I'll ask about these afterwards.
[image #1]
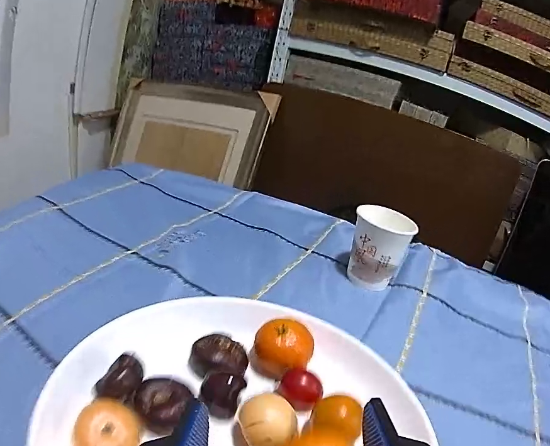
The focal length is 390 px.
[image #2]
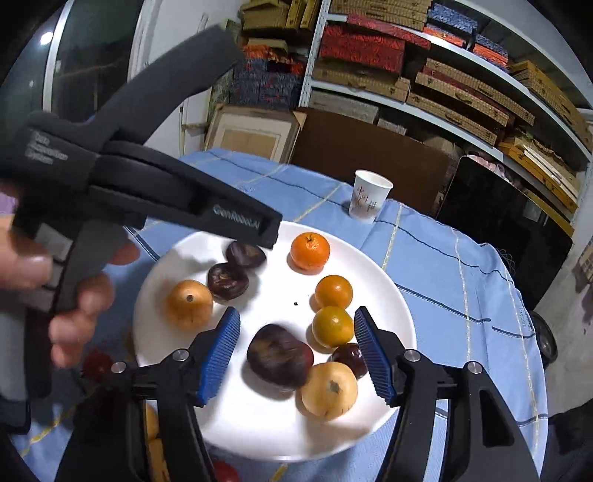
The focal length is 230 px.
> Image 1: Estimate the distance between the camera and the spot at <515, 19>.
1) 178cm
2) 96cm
2
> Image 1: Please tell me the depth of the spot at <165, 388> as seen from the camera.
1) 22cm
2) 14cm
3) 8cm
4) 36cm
1
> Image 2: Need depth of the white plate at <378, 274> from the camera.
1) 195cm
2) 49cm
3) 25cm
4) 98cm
3
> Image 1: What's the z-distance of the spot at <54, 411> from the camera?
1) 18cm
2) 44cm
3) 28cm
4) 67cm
1
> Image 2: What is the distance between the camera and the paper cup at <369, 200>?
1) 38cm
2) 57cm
1
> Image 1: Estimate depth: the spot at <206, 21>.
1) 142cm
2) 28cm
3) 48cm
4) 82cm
1
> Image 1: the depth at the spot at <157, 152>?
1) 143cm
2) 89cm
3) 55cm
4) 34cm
1
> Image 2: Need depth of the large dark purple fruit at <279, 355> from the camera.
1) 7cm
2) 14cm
2
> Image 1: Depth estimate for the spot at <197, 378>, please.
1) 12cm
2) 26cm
2
